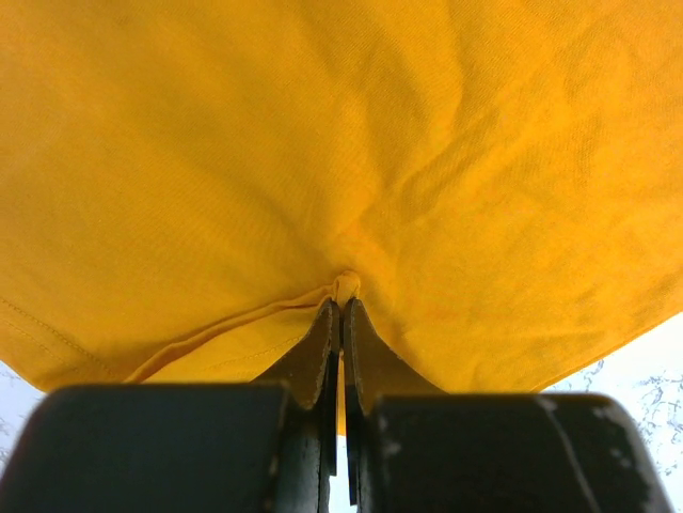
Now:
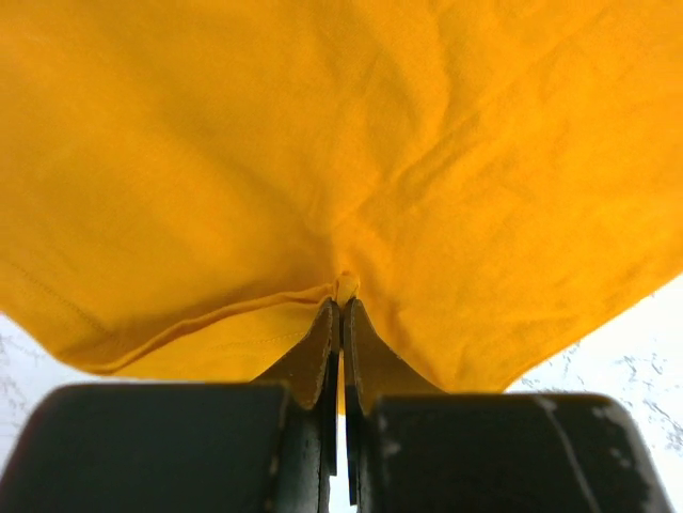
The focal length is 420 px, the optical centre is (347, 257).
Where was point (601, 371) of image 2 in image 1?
[626, 388]
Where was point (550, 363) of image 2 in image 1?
[569, 383]
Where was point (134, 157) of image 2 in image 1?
[104, 164]
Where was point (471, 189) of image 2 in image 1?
[486, 195]
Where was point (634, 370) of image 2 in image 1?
[660, 391]
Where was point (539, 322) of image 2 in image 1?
[559, 338]
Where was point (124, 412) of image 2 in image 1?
on the gripper
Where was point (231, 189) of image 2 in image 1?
[214, 199]
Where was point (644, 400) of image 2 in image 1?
[668, 421]
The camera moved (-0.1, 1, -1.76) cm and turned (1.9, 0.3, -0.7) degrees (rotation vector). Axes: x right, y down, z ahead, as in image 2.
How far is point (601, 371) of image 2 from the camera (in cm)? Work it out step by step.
Same point in image 1: (626, 388)
Lens distortion: small
Without the rotation = (626, 388) rotated by (-1.9, -0.3, 0.7) degrees = (624, 406)
Shift in y = 406 - 371 = 35 px
Pixels from centre = 406 - 257 = 149 px
Depth = (focal length * move down - pixels from centre * move ahead) / shift = (420 * 1 - 149 * (-1.76)) / 35 = (420 - (-262.24)) / 35 = 682.24 / 35 = 19.5 cm
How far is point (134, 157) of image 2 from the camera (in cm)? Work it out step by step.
Same point in image 1: (104, 164)
Lens distortion: small
Without the rotation = (104, 164) rotated by (-1.9, -0.3, 0.7) degrees = (104, 175)
Shift in x = 104 - 134 = -30 px
Pixels from centre = 104 - 347 = -243 px
Depth = (focal length * move right - pixels from centre * move ahead) / shift = (420 * (-0.1) - (-243) * (-1.76)) / (-30) = (-42 - 427.68) / (-30) = -469.68 / (-30) = 15.7 cm
